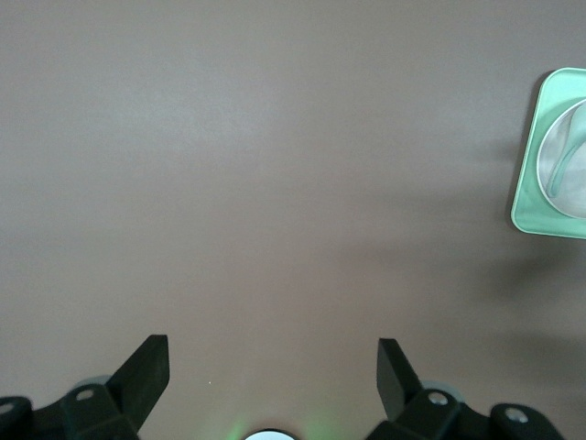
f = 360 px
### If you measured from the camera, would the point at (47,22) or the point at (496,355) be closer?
the point at (47,22)

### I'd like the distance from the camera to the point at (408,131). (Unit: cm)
approx. 55.9 cm

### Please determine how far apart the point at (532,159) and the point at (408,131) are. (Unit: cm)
approx. 20.3 cm

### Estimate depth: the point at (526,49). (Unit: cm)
approx. 52.9 cm

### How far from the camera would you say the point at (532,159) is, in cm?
approx. 56.1 cm

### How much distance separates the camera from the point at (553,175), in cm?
approx. 55.4 cm

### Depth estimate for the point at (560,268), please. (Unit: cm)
approx. 59.3 cm

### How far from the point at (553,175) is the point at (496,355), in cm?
approx. 32.3 cm

